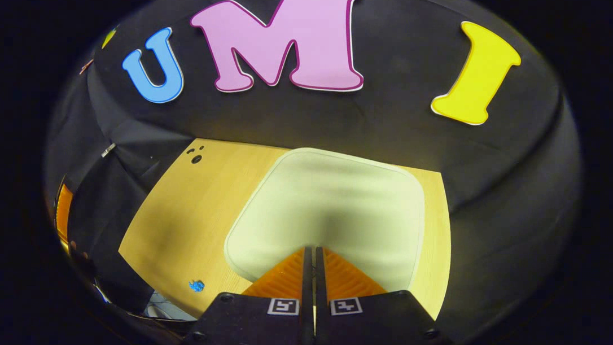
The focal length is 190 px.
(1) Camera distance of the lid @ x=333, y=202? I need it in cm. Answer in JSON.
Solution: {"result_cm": 19.2}
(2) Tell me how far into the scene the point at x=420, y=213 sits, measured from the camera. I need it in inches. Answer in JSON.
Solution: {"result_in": 6.7}
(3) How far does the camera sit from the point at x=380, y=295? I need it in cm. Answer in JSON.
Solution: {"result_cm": 6.3}
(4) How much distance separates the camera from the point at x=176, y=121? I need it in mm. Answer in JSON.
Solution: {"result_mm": 575}
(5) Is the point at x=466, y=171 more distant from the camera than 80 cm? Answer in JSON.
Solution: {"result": false}
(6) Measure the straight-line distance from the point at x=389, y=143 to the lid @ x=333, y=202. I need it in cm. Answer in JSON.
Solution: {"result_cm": 34.2}
